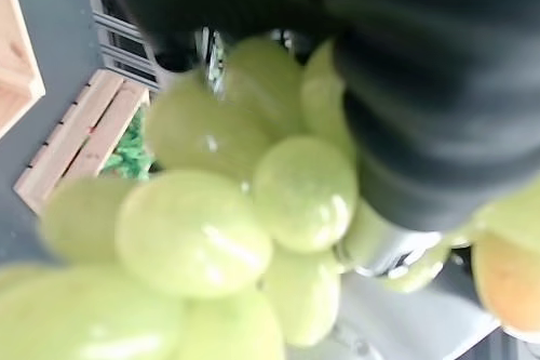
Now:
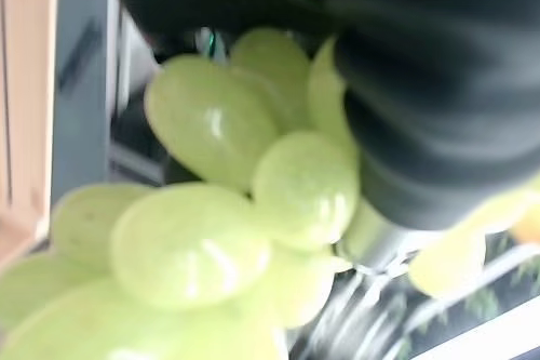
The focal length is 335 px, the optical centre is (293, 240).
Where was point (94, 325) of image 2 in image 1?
moved
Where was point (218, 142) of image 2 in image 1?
moved
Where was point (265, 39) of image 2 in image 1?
moved
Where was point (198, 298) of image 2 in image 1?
moved
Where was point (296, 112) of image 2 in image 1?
moved
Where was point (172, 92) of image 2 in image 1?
moved
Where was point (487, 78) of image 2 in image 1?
on the gripper
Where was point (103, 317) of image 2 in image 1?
moved
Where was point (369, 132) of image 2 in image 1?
on the gripper
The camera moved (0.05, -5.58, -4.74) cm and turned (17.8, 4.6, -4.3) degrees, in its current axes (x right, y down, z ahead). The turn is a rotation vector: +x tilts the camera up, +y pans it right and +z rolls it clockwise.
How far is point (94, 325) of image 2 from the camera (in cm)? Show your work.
Match in image 1: it moved, so can't triangulate
Estimated depth ~ 6.1 cm
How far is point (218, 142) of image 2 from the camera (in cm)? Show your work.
Match in image 1: it moved, so can't triangulate
Estimated depth ~ 7.7 cm
